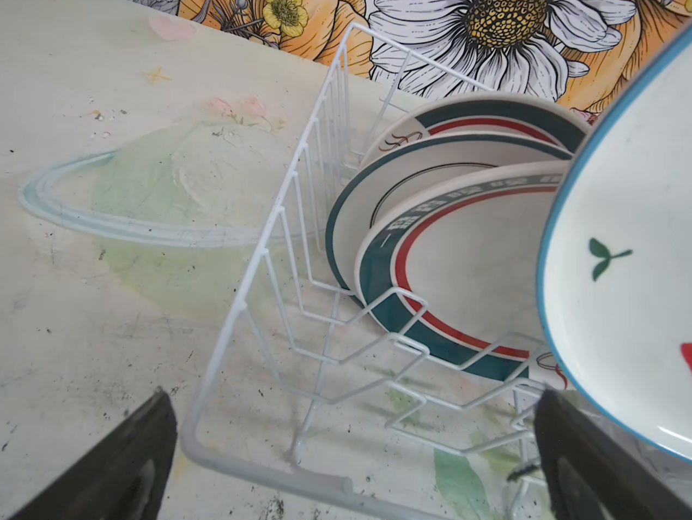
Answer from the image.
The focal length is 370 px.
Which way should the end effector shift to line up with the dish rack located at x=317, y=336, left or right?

left

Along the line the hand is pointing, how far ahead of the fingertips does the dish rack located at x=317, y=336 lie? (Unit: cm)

13.9

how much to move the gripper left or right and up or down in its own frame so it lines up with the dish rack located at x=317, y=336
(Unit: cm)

2.6 to the left, then 11.3 down

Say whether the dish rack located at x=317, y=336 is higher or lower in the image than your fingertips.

higher

